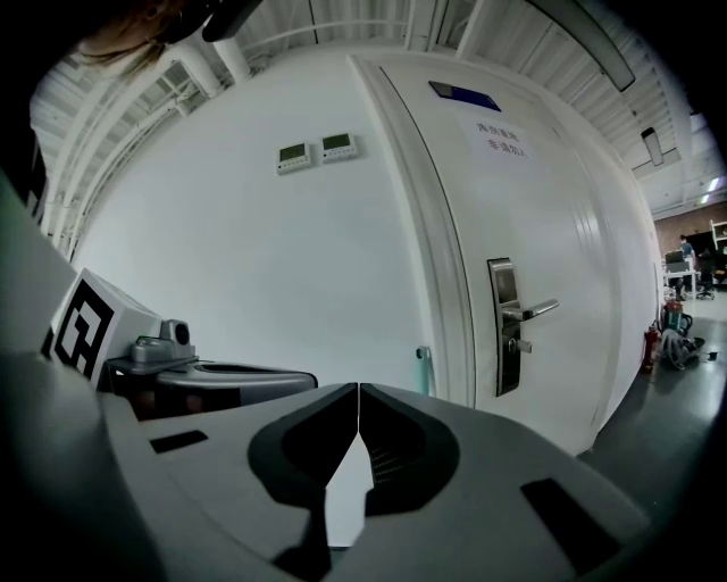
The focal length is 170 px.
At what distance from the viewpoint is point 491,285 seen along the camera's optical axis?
0.33m

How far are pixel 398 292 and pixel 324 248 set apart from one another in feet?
0.57

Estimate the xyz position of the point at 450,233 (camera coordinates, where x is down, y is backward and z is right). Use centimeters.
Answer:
(-12.8, -33.5, 18.6)

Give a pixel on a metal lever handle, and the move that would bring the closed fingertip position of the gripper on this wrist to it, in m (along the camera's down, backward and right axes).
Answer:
[519,310], offset (-0.013, -0.198, 0.354)

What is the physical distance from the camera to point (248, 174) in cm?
34.2

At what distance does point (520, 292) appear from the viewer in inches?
13.04

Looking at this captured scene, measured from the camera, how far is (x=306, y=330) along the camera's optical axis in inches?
12.96

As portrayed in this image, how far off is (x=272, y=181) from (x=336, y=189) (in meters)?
0.17

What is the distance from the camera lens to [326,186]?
342 mm

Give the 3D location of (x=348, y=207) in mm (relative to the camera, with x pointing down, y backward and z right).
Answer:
(-181, -340, -33)

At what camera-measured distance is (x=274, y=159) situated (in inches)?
13.52

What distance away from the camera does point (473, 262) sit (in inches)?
13.23

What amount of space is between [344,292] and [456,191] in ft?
1.14

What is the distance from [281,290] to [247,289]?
84 millimetres

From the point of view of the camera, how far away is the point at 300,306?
1.086 ft
